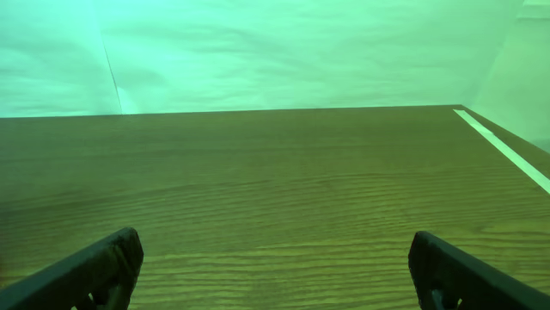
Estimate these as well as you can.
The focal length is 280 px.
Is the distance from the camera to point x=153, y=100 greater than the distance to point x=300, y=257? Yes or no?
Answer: Yes
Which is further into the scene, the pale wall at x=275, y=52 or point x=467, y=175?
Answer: The pale wall at x=275, y=52
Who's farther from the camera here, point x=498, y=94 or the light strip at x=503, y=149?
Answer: Point x=498, y=94
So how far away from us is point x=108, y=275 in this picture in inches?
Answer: Approximately 3.2 inches
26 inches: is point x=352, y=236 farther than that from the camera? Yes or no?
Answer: No
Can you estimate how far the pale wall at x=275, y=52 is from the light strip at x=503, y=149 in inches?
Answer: Approximately 18.7 inches
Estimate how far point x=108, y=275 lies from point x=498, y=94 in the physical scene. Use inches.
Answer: Approximately 35.5 inches
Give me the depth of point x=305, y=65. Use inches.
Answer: Approximately 23.6 inches
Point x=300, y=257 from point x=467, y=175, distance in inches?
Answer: Approximately 12.9 inches
